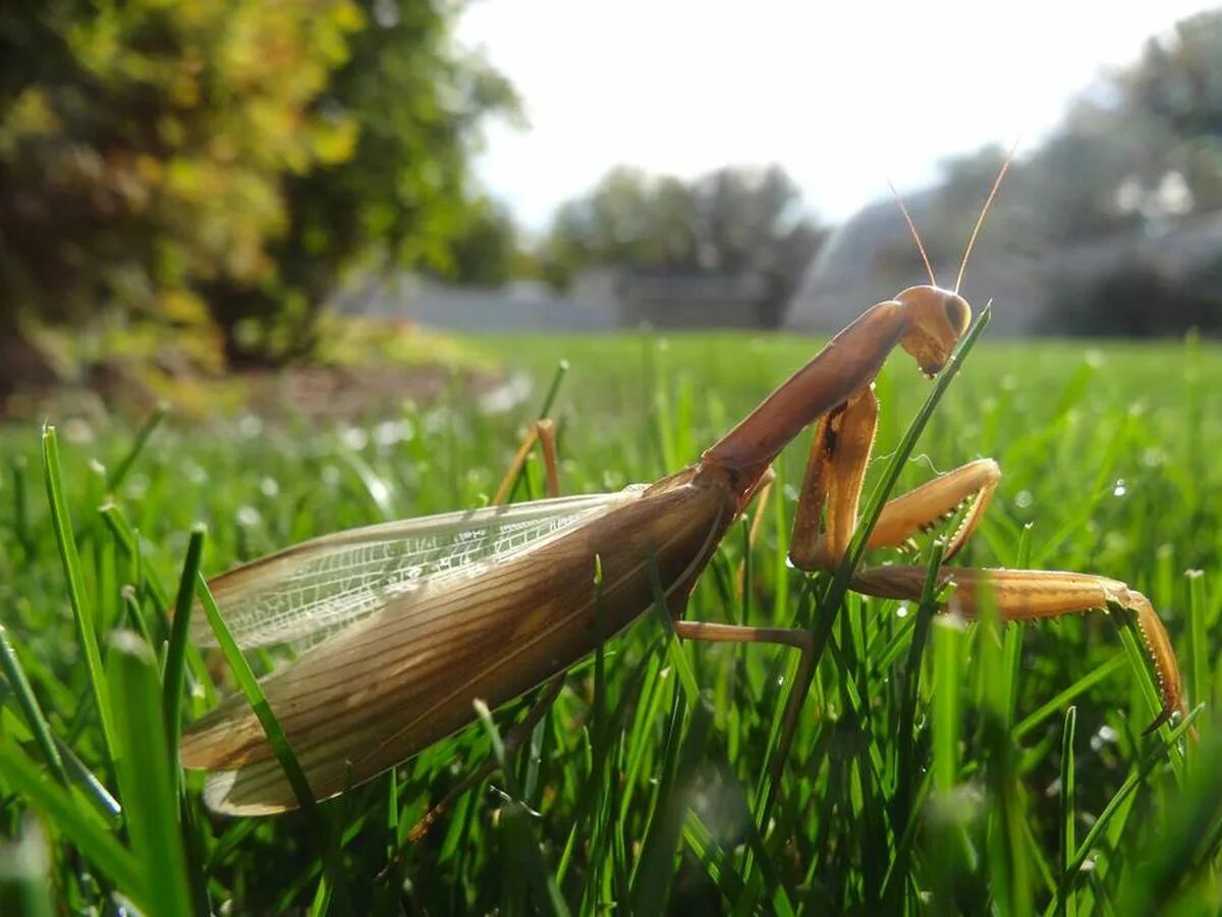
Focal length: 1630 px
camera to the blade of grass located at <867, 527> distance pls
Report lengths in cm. 11.4 cm
